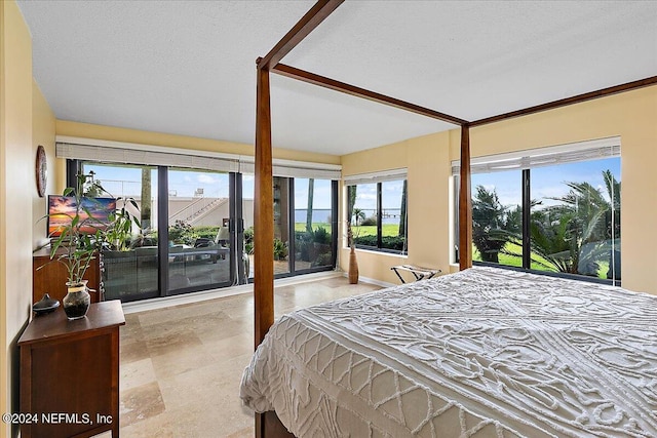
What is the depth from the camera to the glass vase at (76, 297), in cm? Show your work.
Edge pixels: (76, 282), (76, 319)
Actual size across the line of sight ≈ 21.3 cm
Size in pixels = 319 - 282 = 37 px
Focal length ≈ 310 px
Depth = focal length * actual size / size in pixels = 310 * 21.3 / 37 = 178.5 cm
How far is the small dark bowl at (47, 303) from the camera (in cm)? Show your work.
Edge pixels: (35, 315), (54, 298)
Actual size across the line of sight ≈ 14.9 cm
Size in pixels = sqrt((54 - 35)^2 + (315 - 298)^2) = 25 px
Depth = focal length * actual size / size in pixels = 310 * 14.9 / 25 = 184.8 cm
